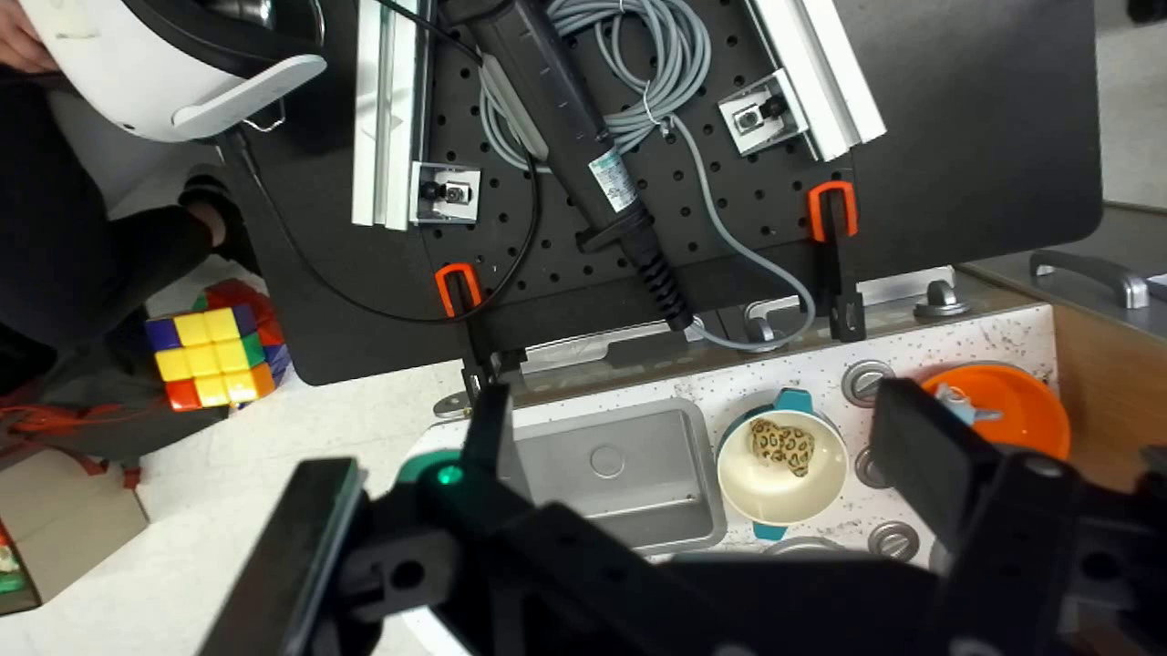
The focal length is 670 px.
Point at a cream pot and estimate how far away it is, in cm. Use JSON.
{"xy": [765, 492], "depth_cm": 66.6}
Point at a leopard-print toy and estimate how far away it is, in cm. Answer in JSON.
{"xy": [782, 445], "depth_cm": 65.1}
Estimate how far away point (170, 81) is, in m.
0.39
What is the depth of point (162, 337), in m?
1.36
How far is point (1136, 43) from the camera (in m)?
1.14
